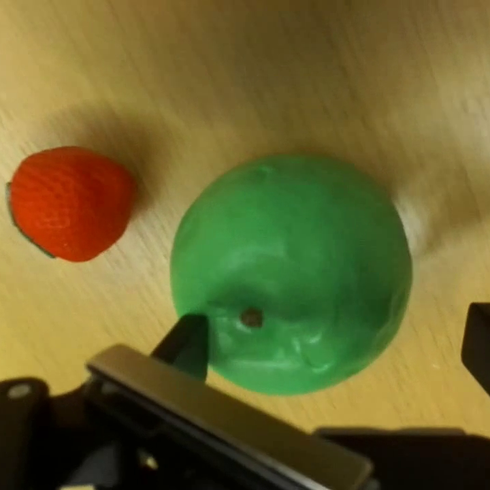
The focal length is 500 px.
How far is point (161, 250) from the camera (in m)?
0.222
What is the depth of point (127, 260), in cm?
22.8
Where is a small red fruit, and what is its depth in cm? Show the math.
Location: (73, 186)
Edges: (12, 179), (126, 225)
Size in the image = sqrt((126 - 12)^2 + (225 - 179)^2) = 123 px
Real size ≈ 4.5 cm
Depth = focal length * real size / size in the image = 500 * 4.5 / 123 = 18.3 cm
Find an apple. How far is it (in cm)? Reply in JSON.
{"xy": [293, 264], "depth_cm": 13.8}
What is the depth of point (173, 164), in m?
0.202
